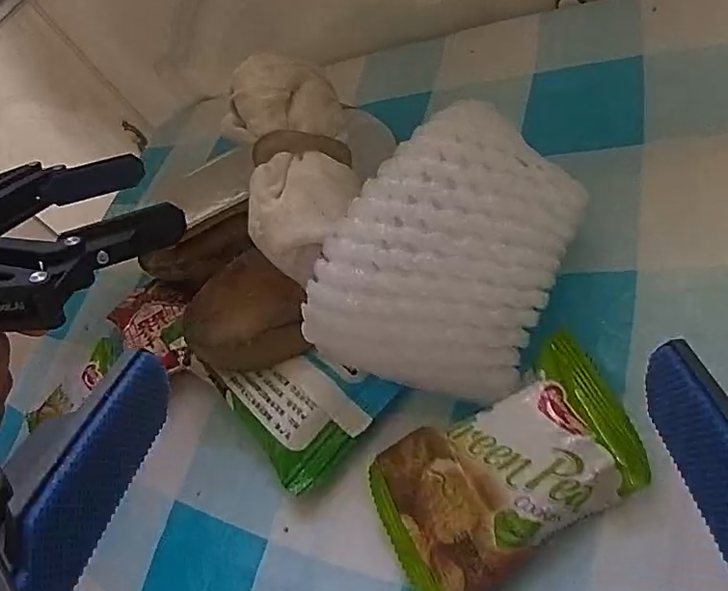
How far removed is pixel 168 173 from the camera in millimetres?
408

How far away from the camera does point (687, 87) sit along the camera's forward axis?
20.7cm

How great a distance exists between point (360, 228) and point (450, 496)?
8.1 centimetres

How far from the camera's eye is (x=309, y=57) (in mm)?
377

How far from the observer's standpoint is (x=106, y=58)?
43.2 centimetres

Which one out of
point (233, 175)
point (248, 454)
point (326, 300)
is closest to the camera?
point (326, 300)

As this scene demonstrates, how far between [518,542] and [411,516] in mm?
36

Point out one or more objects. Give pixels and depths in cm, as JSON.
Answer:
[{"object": "green snack packet", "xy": [504, 496], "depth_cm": 15.1}]

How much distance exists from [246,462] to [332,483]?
4.3cm

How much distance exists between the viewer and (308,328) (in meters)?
0.184

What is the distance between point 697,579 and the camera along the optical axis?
4.96 inches

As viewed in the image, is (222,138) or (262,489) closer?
(262,489)

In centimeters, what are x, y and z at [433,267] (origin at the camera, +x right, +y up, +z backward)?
(1.9, 0.8, -16.4)

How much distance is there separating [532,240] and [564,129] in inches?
3.50

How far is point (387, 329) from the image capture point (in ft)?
0.558

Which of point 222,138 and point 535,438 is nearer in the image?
point 535,438

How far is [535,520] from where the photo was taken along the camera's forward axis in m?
0.144

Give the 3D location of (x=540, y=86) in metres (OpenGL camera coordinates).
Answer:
(0.082, 0.095, -0.254)
